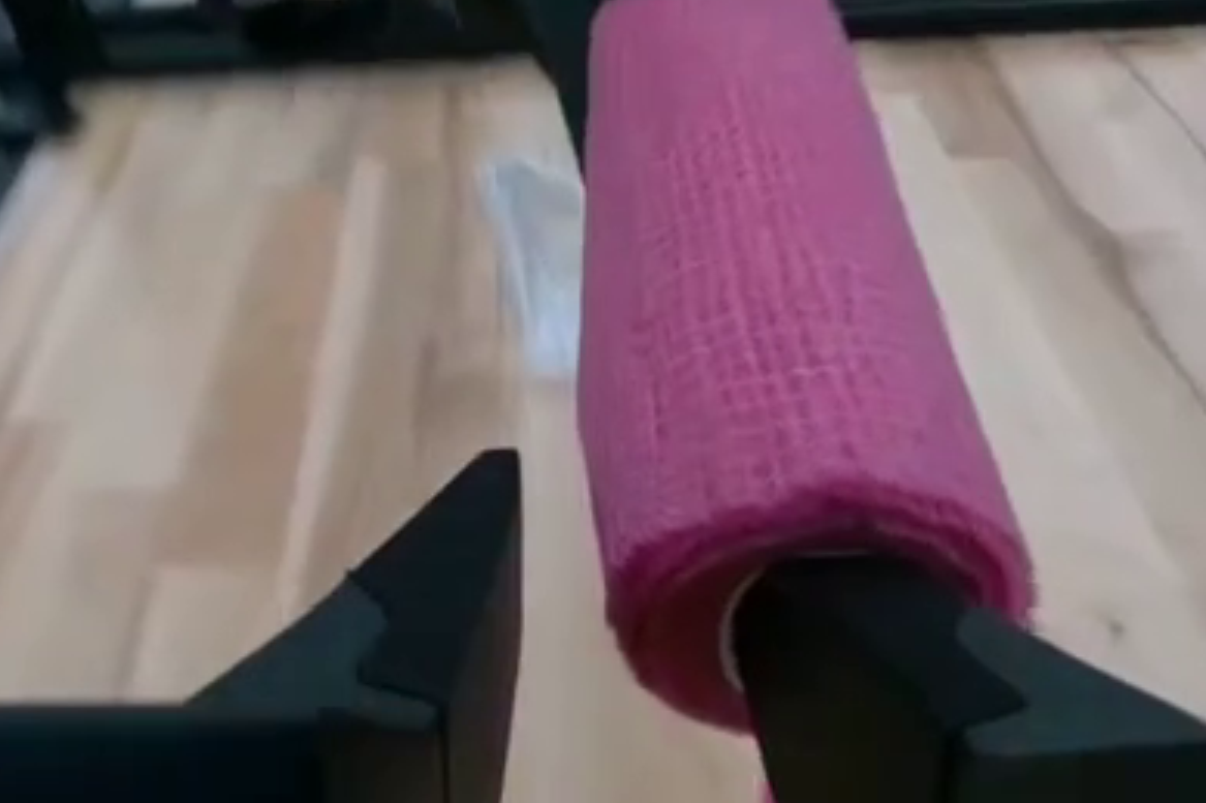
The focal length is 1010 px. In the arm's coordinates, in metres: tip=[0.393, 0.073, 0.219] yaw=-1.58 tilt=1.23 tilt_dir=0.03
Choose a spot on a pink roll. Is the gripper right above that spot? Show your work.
Pink roll: pixel (782, 435)
Where the gripper would land: (632, 494)
Error right in the image ≈ 0.012 m
Error up in the image ≈ -0.016 m (measured in the arm's xy plane; from this camera angle, the point appears above the landing spot)
Image right, in the arm's axes = (cos(yaw), sin(yaw)) = (cos(-1.58), sin(-1.58)) = (-0.009, -1.000)
Image up, in the arm's axes = (-sin(yaw), cos(yaw)) = (1.000, -0.009)
Move = error right × image right + error up × image up = 0.012 × (-0.009, -1.000) + (-0.016) × (1.000, -0.009) = (-0.016, -0.012) m
Goal = tip + move = (0.393, 0.073) + (-0.016, -0.012) = (0.377, 0.061) m
Length of the move = √((-0.016)² + (-0.012)²) = 0.02000 m
Lined up (within 0.02 m)? 0.02000 ≥ 0.02, so no
